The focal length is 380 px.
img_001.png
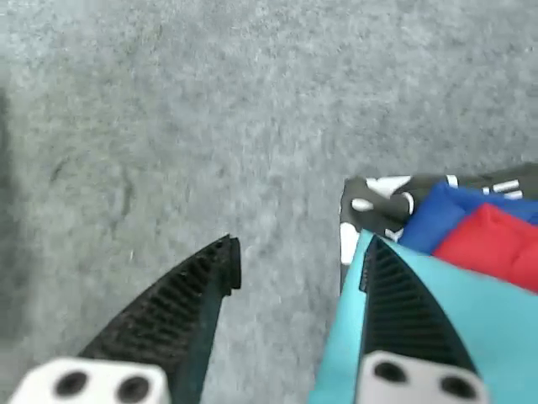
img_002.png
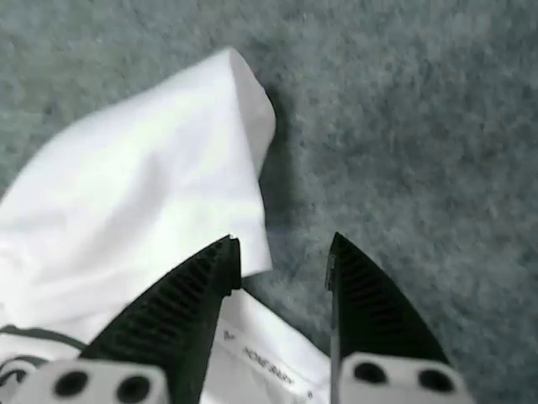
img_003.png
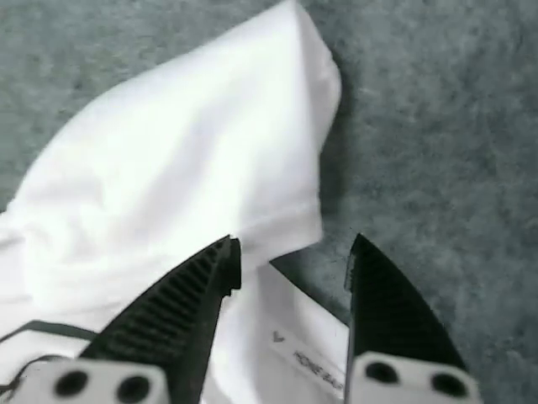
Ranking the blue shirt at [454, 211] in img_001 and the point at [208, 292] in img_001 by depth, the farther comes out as the blue shirt at [454, 211] in img_001.
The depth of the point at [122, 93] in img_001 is 21 cm.
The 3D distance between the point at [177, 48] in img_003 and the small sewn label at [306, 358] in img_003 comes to 13 cm.
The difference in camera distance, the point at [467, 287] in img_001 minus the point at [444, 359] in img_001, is 8 cm.
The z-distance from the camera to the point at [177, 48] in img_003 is 15 cm.
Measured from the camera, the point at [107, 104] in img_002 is 17 cm away.
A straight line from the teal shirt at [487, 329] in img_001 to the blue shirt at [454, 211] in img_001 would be 5 cm long.
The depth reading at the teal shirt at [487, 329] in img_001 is 16 cm.
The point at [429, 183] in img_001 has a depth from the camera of 21 cm.
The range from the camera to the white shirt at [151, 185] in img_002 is 14 cm.
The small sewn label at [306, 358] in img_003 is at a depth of 15 cm.
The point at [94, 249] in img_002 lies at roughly 15 cm from the camera.
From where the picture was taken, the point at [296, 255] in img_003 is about 16 cm away.
